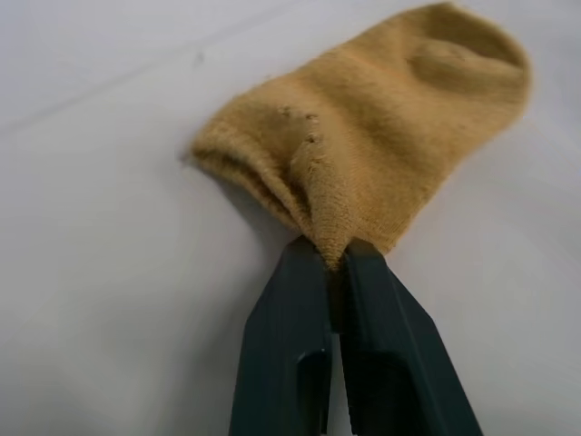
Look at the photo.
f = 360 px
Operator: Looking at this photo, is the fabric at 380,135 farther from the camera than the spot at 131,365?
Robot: yes
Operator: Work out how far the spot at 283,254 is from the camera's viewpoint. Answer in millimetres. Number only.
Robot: 82
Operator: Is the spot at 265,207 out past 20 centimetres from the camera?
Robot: no
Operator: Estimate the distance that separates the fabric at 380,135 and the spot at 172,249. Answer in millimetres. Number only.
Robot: 75
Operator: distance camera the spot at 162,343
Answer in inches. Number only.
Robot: 3.3
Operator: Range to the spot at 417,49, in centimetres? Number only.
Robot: 14.9
